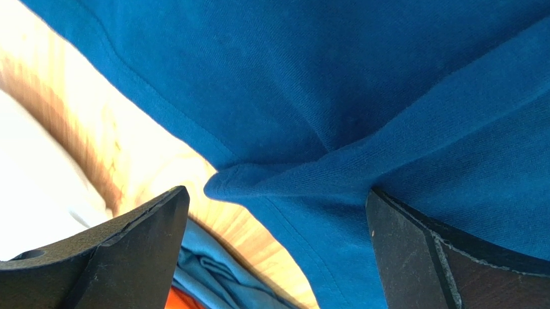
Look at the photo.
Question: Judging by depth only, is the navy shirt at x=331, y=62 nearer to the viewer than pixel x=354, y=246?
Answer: Yes.

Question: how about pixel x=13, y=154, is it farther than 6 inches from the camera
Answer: Yes.

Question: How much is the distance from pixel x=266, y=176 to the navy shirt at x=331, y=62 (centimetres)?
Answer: approx 6.8 centimetres

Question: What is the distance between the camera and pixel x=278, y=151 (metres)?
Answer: Somewhere near 0.167 metres.

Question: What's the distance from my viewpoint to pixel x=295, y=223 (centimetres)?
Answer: Somewhere near 18.8 centimetres.

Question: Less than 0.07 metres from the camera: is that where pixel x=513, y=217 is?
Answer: No.

